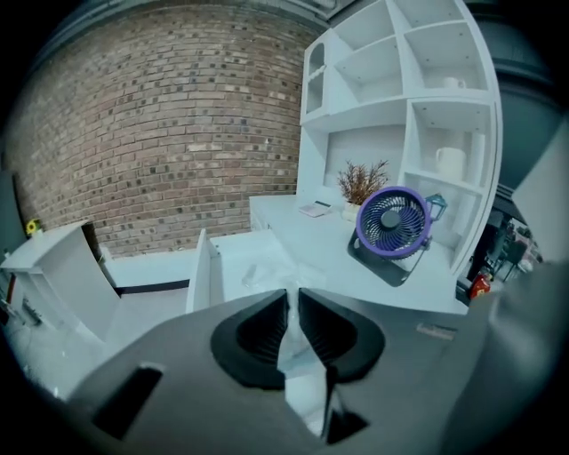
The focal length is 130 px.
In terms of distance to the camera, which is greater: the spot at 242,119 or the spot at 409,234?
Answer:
The spot at 242,119
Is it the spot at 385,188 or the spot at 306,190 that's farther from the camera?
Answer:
The spot at 306,190
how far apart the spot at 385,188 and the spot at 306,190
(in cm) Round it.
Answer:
~80 centimeters
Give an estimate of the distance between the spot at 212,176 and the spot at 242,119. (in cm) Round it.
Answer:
~44 centimeters
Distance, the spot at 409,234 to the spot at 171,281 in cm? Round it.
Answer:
~147 centimeters
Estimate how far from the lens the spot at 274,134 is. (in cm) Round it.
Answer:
~88 centimeters
